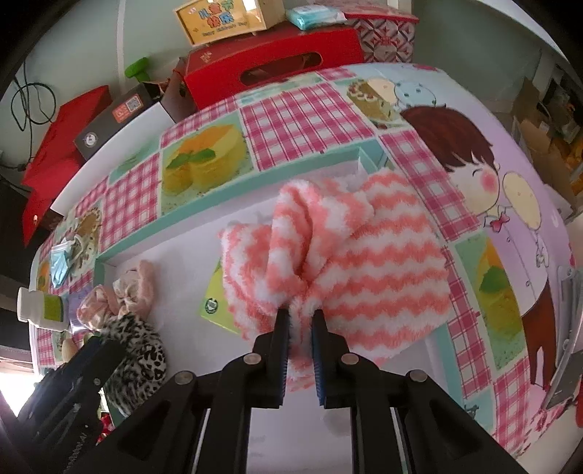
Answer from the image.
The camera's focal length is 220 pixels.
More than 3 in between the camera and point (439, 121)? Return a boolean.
True
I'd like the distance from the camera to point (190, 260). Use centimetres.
18 cm, roughly.
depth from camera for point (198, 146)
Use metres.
Its depth is about 0.23 m.
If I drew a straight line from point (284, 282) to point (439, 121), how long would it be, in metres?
They're about 0.25 m apart.
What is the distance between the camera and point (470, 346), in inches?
I'd estimate 5 in.
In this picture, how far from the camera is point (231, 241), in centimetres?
I'd say 13 cm.
